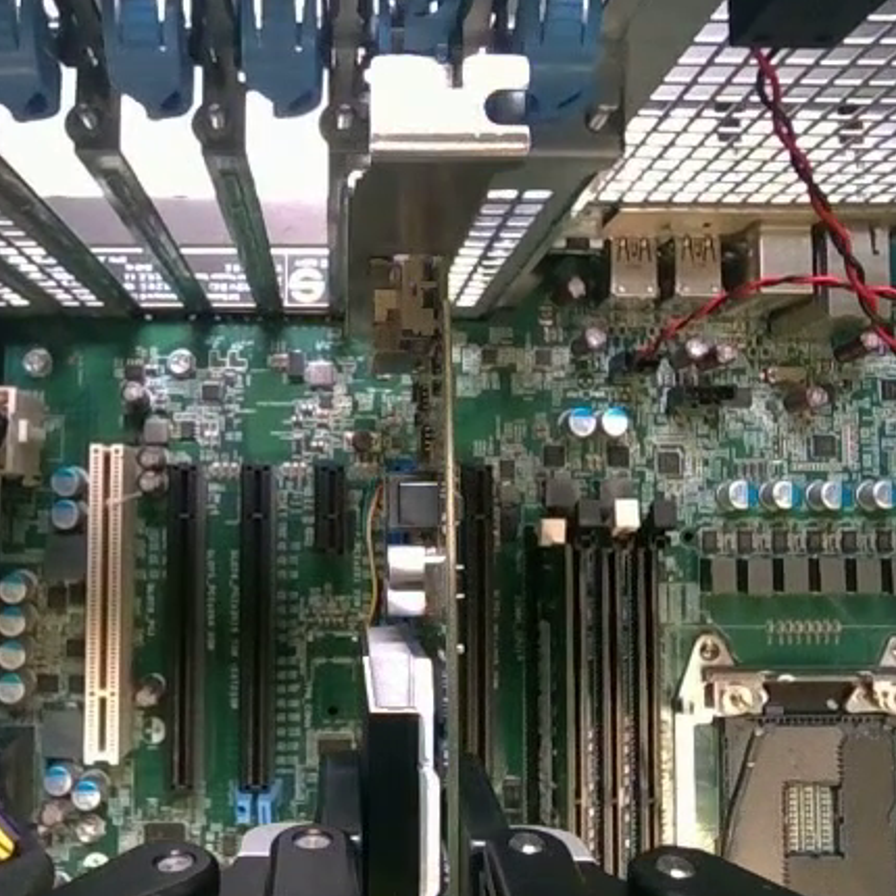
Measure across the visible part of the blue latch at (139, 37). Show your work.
Real span ≈ 1.1 cm
Edges: (107, 41), (186, 32)
Apparent span = √((186 − 107)² + (41 − 32)²) = 80 px
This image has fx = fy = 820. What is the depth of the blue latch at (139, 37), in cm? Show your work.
Depth = focal length × real span / apparent span = 820 × 1.1 / 80 = 11.3 cm
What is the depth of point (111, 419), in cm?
23.8
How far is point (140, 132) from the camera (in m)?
0.132
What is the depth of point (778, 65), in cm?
14.1
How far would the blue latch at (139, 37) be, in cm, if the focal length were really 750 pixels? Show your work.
Depth = focal length × real span / apparent span = 750 × 1.1 / 80 = 10.3 cm
